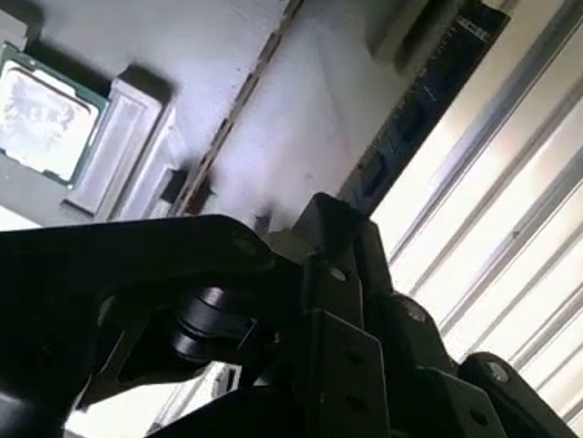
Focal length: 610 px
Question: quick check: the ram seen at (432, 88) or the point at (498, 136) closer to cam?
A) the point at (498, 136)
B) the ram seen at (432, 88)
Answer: B

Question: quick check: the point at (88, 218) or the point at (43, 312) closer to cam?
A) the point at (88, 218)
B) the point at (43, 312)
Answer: B

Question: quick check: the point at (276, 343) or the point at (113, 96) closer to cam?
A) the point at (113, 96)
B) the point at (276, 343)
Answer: B

